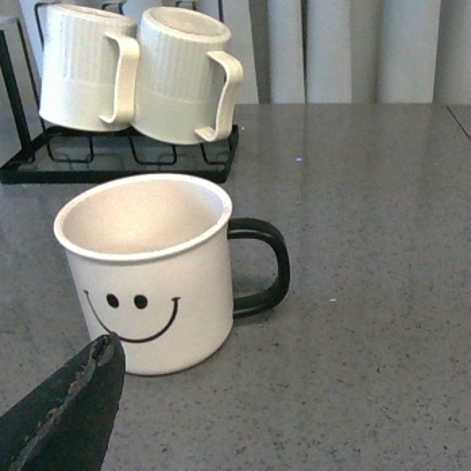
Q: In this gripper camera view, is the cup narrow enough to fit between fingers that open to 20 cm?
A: yep
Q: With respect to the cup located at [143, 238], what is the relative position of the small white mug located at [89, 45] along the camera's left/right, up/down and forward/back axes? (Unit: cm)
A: left: 7.3 cm / up: 15.7 cm / forward: 11.0 cm
